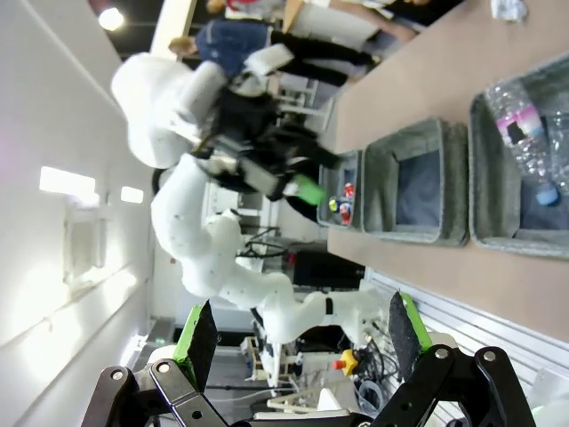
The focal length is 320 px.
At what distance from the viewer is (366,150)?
29.51 inches

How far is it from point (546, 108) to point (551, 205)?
0.132 m

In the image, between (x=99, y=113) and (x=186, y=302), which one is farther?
(x=186, y=302)

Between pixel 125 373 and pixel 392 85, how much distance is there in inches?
35.25

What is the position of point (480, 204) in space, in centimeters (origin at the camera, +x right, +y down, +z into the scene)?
(27.9, -2.4, 40.5)

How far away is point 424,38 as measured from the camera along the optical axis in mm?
644

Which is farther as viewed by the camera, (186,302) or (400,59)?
(186,302)

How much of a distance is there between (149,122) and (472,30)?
59.5cm

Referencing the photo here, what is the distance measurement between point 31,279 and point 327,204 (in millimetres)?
2076

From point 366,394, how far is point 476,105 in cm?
96.9

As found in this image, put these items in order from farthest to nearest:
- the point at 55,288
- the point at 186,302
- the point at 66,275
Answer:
the point at 186,302
the point at 66,275
the point at 55,288

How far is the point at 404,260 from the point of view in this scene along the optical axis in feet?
2.329

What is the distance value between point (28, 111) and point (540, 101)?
2.438 meters

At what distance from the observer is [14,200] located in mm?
1565

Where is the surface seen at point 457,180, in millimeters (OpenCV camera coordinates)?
(291, -68, 492)

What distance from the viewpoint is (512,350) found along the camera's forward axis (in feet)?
1.636

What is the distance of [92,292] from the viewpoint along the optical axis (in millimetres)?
2891

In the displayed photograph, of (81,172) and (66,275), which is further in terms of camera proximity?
(81,172)

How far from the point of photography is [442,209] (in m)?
0.487

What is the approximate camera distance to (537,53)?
335mm

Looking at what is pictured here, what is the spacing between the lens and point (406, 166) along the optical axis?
0.717 meters

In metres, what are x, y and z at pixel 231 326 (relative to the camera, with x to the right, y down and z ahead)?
(-0.924, 1.891, 5.656)

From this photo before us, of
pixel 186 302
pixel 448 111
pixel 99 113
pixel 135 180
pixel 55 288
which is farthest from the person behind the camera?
pixel 186 302
